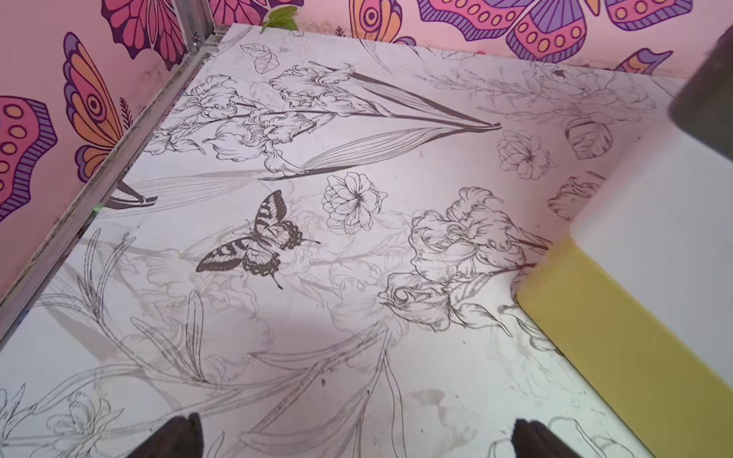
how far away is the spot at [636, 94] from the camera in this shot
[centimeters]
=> 40.7
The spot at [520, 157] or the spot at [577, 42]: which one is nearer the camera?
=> spot at [520, 157]
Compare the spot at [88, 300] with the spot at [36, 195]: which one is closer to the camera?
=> spot at [88, 300]
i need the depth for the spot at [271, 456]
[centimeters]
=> 19.1
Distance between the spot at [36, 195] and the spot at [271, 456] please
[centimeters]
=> 31.0
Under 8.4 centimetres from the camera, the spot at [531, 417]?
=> No.
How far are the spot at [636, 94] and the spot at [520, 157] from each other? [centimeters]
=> 19.2
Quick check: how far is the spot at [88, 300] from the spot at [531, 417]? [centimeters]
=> 30.6
